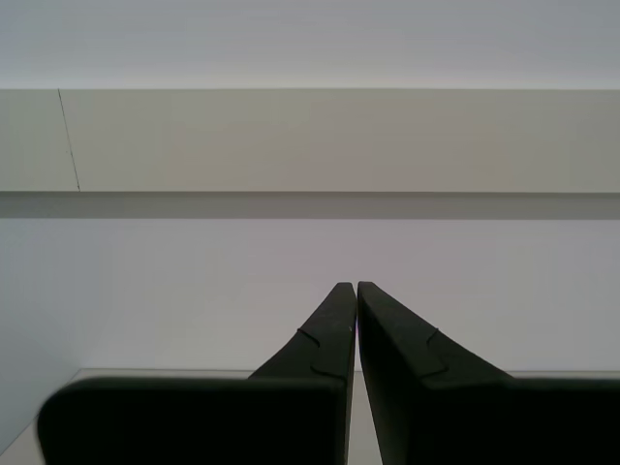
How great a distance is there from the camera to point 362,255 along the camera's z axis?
51.3 cm

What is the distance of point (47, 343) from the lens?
55.7 centimetres

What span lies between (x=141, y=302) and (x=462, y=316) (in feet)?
1.501

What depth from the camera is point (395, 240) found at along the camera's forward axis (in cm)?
50.6

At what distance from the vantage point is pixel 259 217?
1.629ft

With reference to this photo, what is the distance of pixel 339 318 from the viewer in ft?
0.259

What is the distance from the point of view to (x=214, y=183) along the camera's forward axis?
45.1cm

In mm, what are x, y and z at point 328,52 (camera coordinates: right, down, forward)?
(12, -202, 416)

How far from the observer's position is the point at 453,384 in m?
0.054

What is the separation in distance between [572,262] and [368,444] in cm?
36.2

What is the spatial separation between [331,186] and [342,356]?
40.0 cm

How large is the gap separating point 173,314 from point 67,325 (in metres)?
0.159

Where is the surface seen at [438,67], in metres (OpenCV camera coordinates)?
(0.135, -0.189, 0.422)

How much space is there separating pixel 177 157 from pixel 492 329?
1.591 feet

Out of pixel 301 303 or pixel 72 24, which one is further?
pixel 301 303

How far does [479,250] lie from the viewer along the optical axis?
51.0 cm

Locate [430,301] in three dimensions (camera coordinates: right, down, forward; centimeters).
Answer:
(15.8, 9.2, 53.3)

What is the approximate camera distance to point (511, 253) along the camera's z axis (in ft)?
1.675

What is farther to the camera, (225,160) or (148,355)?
(148,355)

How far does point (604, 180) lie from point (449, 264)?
208 mm
